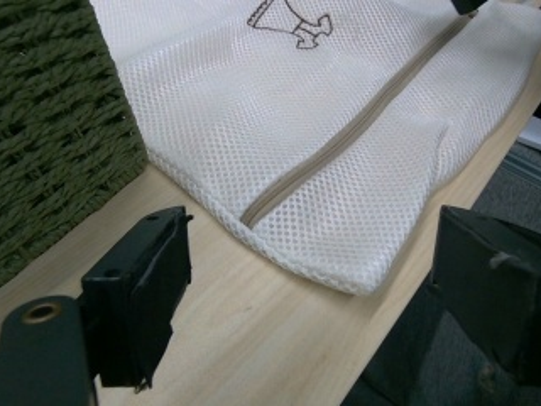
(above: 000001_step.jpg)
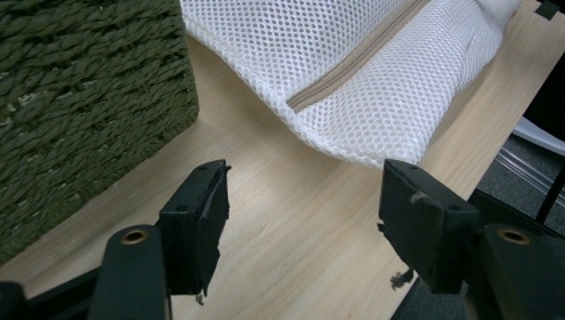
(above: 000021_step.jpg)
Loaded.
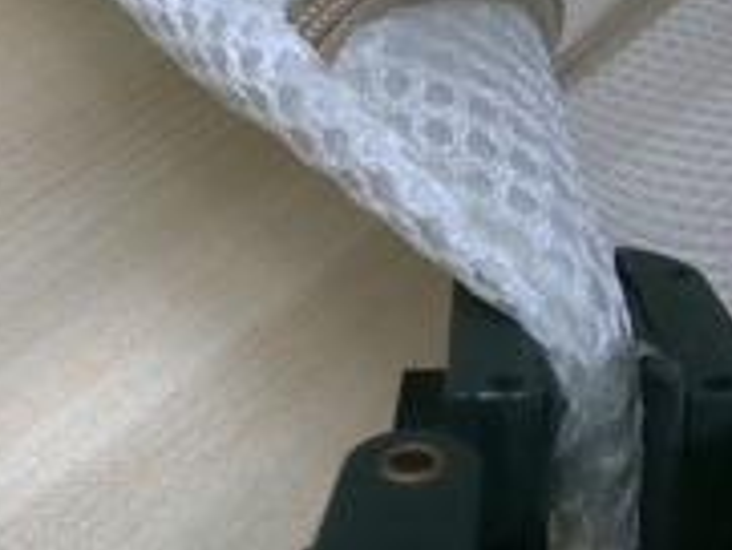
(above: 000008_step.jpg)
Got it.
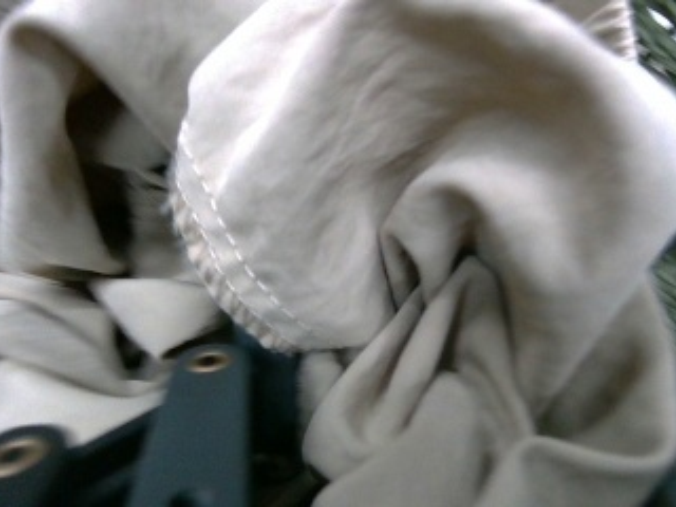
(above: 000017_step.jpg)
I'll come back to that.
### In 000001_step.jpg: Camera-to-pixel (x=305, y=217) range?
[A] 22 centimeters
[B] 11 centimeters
[A] 22 centimeters

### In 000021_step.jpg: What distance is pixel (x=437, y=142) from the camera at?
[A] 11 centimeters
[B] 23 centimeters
[B] 23 centimeters

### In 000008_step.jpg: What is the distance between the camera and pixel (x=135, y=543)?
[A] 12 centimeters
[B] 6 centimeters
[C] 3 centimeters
[A] 12 centimeters

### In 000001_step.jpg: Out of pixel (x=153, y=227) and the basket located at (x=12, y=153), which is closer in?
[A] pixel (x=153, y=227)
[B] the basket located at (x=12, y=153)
[A] pixel (x=153, y=227)

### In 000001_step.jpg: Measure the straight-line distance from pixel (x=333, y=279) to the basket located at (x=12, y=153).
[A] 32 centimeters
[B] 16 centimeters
[B] 16 centimeters

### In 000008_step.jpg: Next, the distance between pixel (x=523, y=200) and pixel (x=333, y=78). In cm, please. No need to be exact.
2 centimeters

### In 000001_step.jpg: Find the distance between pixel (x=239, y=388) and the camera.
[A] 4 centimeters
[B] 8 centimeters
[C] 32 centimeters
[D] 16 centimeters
[D] 16 centimeters

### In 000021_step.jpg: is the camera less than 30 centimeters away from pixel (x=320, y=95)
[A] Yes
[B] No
[A] Yes

